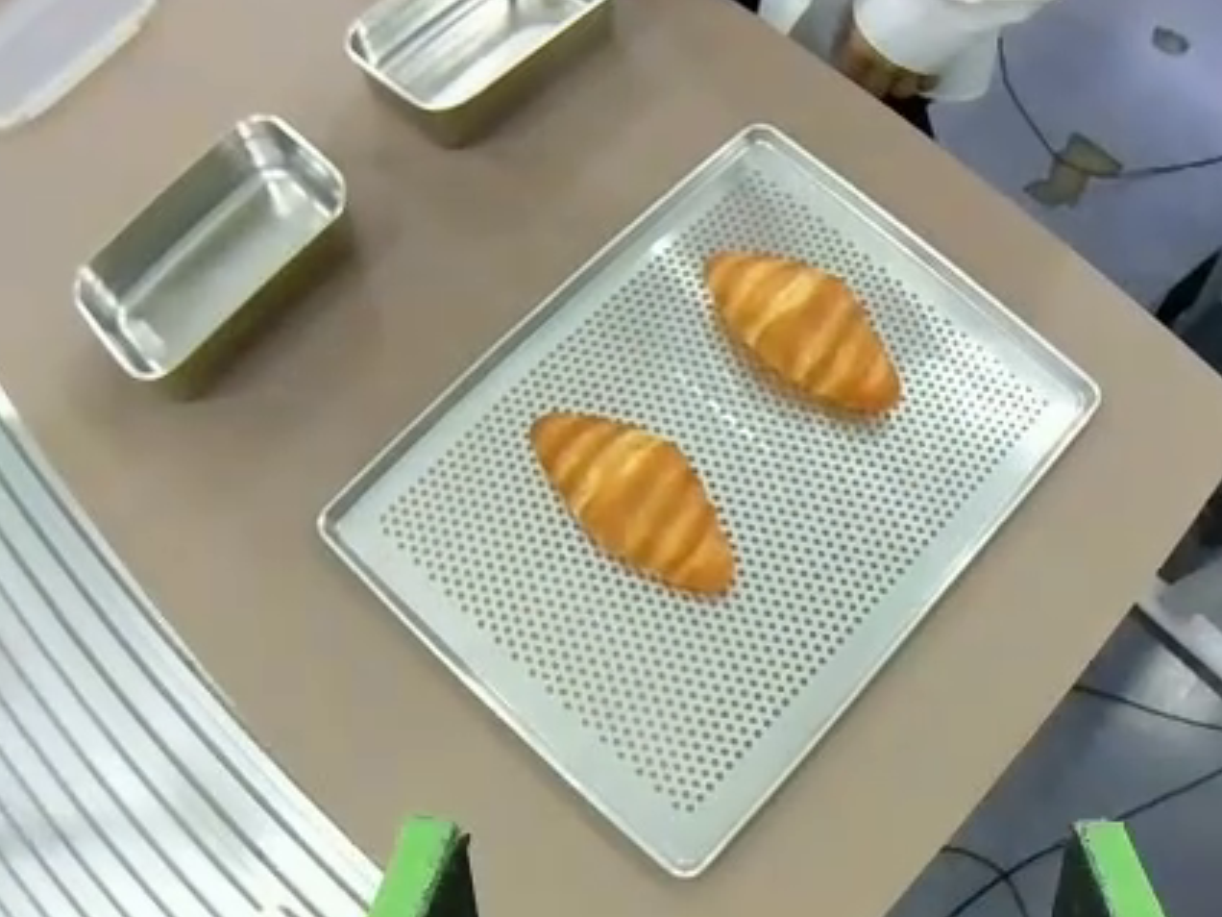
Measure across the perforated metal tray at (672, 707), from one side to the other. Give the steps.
Real size ≈ 30.9 cm
Edges: (533, 311), (898, 643)
Apparent size = √((898 − 533)² + (643 − 311)²) = 493 px
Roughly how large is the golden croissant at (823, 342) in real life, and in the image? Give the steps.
Real size ≈ 14.1 cm
Edges: (725, 253), (892, 404)
Apparent size = √((892 − 725)² + (404 − 253)²) = 225 px
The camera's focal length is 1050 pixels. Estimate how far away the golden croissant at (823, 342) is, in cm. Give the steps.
Depth = focal length × real size ÷ apparent size = 1050 × 14.1 ÷ 225 = 65.8 cm
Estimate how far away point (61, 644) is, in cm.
69.8
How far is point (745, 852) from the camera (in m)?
0.577
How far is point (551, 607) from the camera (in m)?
0.603
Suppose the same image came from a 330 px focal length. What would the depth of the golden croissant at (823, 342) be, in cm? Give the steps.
Depth = focal length × real size ÷ apparent size = 330 × 14.1 ÷ 225 = 20.7 cm
